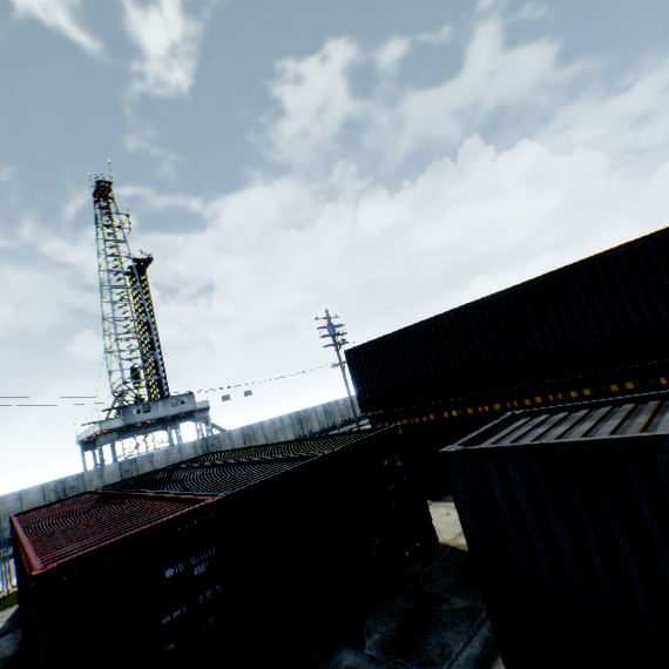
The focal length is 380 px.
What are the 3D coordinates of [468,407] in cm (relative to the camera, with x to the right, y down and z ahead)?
(428, 246, 1229)

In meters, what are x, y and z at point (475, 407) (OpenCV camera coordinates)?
(4.44, 2.43, 12.12)

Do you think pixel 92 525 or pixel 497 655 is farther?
pixel 92 525

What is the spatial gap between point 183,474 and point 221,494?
690cm

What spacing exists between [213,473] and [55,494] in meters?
23.7

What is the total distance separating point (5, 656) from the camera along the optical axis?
9151mm

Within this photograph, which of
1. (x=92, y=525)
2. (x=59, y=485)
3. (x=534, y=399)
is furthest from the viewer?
(x=59, y=485)

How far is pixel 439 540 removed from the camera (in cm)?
961

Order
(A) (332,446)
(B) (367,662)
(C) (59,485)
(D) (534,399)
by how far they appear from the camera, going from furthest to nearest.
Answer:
(C) (59,485), (D) (534,399), (A) (332,446), (B) (367,662)

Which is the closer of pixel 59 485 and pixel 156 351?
pixel 59 485

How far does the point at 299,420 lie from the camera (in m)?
41.7

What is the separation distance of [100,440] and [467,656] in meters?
36.1

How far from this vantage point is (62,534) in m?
7.36

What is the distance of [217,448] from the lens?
34747mm

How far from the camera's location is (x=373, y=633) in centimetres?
668

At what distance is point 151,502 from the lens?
8.35 metres

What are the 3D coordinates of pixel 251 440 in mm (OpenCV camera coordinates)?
(-8389, 10941, 37241)

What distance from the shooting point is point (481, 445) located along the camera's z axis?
5.74 meters

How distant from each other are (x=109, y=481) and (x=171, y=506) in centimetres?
2679

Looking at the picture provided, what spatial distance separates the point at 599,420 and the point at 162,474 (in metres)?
14.5

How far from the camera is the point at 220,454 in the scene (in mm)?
16669

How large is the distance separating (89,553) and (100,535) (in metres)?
1.61
